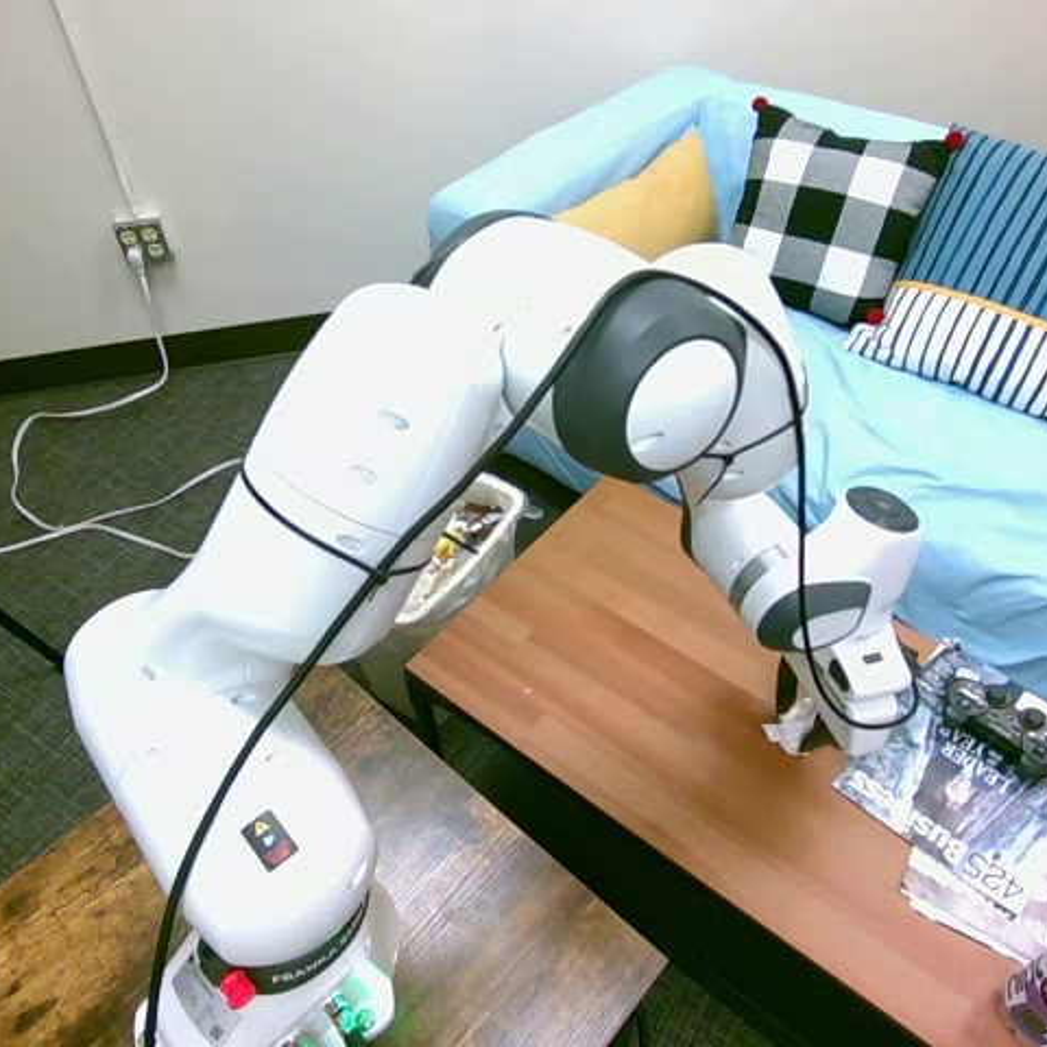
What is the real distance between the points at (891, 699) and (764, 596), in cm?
19.1
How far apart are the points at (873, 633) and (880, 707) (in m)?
0.071
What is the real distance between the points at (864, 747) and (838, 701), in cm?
4.9
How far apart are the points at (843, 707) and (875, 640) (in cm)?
7.7
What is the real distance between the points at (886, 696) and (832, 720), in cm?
7.1
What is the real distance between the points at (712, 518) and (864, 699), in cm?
22.8
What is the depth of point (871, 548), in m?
0.739
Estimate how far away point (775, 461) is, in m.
0.567
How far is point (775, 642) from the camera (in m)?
0.750
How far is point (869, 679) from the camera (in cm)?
80.1
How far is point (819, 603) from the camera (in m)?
0.725
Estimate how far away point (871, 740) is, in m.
0.833
